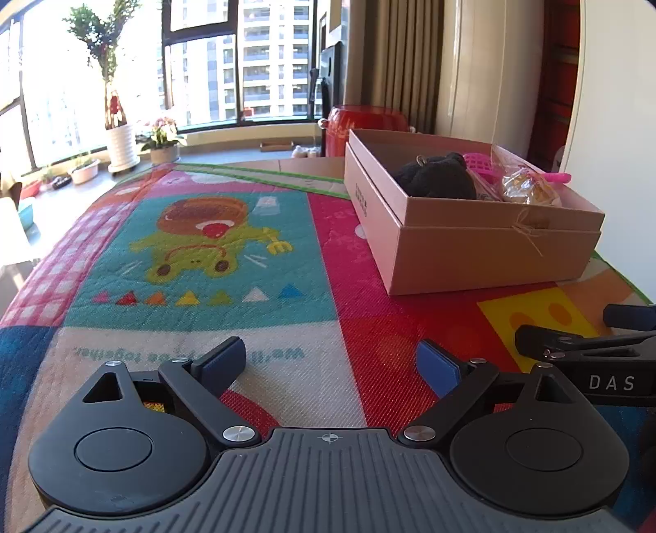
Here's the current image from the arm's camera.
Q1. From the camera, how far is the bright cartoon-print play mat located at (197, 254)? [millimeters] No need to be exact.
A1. 221 mm.

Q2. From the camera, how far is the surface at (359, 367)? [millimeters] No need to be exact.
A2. 149 mm.

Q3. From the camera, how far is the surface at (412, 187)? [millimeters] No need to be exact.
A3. 199 mm.

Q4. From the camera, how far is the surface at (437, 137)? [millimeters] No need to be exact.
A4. 315 mm.

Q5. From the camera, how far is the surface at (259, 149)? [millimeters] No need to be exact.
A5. 2438 mm.

